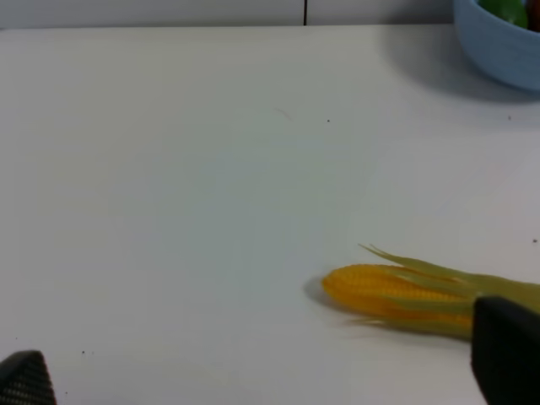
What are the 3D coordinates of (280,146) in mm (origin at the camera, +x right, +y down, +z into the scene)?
(6, -64, 547)

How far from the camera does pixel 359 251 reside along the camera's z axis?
1.520 feet

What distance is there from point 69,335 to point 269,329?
0.516 feet

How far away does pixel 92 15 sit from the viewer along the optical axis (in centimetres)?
66.8

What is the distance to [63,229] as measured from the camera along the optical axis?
0.472m

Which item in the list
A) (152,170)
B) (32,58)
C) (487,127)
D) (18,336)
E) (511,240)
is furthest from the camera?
(32,58)

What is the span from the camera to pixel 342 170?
52.7 centimetres

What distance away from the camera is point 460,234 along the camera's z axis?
1.563ft

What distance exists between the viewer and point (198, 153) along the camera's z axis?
0.538 m

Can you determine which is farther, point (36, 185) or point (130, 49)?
point (130, 49)

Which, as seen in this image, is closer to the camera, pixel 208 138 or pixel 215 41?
pixel 208 138

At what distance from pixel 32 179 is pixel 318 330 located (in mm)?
317

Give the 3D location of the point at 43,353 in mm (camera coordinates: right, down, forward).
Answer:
(-177, 114, 396)

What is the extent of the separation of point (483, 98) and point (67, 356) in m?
0.514

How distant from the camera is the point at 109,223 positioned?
47.7 centimetres

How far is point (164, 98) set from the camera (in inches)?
23.36

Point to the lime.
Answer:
(506, 8)

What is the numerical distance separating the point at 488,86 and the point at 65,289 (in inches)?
20.33
